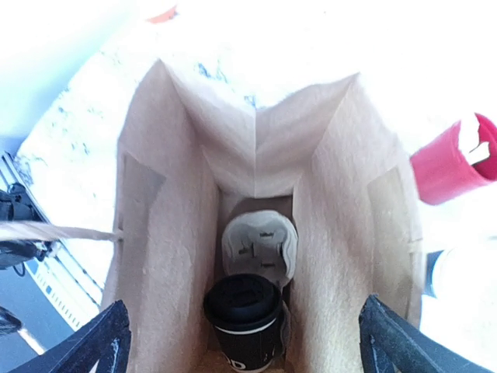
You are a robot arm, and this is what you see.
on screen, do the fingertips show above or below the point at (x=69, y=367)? In the picture, the fingertips are above the point at (x=69, y=367).
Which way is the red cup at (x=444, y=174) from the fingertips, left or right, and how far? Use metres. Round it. Roughly 0.29 metres to the right.
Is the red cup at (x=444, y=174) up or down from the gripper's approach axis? Move down.
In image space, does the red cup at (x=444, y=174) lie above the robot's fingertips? Yes.
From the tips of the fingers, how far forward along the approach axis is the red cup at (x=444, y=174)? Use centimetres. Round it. Approx. 22 centimetres.
